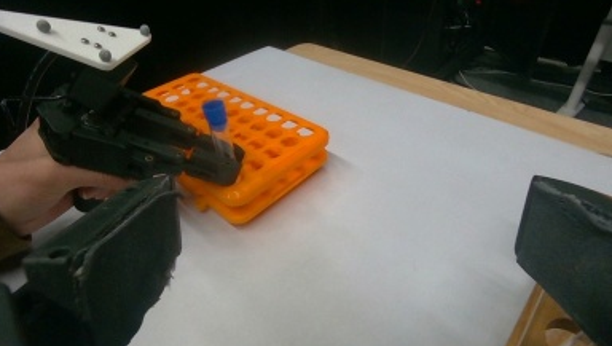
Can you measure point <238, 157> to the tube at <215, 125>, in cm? 4.1 cm
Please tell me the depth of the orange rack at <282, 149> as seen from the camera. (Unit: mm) 319 mm
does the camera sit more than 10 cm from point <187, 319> Yep
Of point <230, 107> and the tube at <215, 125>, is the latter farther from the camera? Nope
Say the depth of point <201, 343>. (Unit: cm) 23.6 cm
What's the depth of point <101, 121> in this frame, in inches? 9.5 in
